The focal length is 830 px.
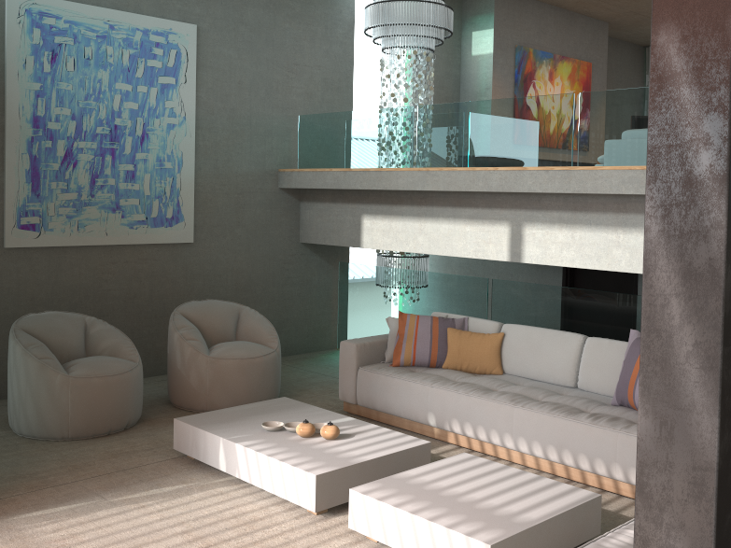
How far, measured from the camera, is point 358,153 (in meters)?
7.93

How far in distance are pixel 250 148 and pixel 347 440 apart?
160 inches

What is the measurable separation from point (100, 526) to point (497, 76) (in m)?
7.42

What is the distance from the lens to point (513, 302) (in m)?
7.41

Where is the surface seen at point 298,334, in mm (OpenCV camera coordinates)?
(-715, 643, 8893)

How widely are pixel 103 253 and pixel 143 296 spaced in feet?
1.84

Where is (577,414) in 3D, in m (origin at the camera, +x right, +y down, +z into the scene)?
(1.31, 0.86, 5.12)

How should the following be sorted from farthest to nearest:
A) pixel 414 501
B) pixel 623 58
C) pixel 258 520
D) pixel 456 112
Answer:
pixel 623 58, pixel 456 112, pixel 258 520, pixel 414 501

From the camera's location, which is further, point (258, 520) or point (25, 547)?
point (258, 520)

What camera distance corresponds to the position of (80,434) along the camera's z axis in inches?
228

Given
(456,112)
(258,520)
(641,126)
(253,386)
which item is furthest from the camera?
(456,112)

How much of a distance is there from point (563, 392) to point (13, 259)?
445cm

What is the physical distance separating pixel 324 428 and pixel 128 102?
12.5 feet

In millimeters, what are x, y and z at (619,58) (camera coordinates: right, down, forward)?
(4070, -3453, 12918)

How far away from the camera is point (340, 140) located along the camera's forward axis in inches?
320

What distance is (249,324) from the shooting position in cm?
708

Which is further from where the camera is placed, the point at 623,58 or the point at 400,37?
the point at 623,58

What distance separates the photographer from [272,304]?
28.3 feet

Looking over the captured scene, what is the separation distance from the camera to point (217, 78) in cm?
792

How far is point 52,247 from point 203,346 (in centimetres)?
161

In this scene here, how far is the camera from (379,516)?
4.08 meters

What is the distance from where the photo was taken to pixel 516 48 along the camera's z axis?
10235mm

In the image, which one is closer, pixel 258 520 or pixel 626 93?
pixel 258 520
